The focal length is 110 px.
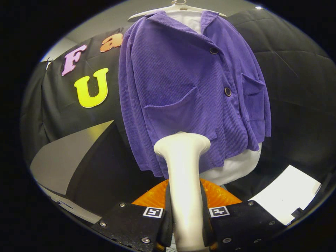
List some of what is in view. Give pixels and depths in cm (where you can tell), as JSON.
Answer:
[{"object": "jacket", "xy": [189, 87], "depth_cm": 23.5}, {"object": "steamer", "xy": [183, 164], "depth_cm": 12.5}, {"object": "hanger", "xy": [177, 8]}]

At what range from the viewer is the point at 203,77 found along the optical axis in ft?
0.74

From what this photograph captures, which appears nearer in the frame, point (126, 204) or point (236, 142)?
point (126, 204)

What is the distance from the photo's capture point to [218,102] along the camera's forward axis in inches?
8.82

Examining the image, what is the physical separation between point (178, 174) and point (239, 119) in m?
0.21

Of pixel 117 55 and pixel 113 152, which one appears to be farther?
pixel 117 55

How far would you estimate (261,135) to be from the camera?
26.7 centimetres

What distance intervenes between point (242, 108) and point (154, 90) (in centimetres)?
20.9

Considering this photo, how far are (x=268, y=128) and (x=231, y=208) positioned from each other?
1.213ft

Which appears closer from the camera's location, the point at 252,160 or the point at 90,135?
the point at 90,135

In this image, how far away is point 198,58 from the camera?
0.692ft

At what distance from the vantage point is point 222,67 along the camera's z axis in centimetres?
21.0

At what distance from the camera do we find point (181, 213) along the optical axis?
0.07 m

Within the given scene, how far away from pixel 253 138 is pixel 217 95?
0.15m

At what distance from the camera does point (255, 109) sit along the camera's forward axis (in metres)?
0.25

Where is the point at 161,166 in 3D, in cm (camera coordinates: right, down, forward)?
(-1.9, 11.8, 27.7)

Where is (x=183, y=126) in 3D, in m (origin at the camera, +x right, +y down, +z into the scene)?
(0.034, 0.001, 0.258)

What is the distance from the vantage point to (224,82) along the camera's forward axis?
21.6 cm
